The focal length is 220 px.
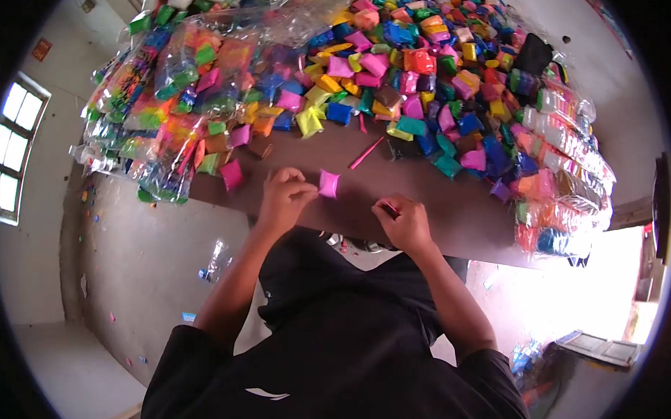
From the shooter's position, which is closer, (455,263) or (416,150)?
(416,150)

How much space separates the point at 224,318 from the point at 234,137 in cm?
40.7

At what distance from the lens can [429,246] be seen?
38.0 cm

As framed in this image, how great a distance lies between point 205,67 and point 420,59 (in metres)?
0.504

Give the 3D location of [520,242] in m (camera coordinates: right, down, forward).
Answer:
(0.448, 0.080, 0.397)

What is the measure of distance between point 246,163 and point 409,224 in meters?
0.382

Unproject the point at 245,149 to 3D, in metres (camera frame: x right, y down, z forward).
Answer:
(-0.209, -0.138, 0.476)

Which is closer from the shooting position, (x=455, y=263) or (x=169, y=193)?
(x=169, y=193)

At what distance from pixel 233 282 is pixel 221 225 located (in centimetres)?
115.3

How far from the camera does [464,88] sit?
389 mm

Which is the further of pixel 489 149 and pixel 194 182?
pixel 194 182

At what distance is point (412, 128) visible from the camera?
0.437 m

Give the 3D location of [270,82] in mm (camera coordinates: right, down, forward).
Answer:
(-156, -306, 462)

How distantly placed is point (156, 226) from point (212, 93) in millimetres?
1337

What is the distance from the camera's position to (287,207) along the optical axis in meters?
0.409

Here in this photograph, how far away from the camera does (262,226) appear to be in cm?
39.7

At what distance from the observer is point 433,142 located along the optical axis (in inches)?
17.71

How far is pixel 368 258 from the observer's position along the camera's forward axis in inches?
42.05

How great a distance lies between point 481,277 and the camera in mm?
1025

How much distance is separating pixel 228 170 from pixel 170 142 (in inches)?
6.95

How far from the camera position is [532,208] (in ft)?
1.195
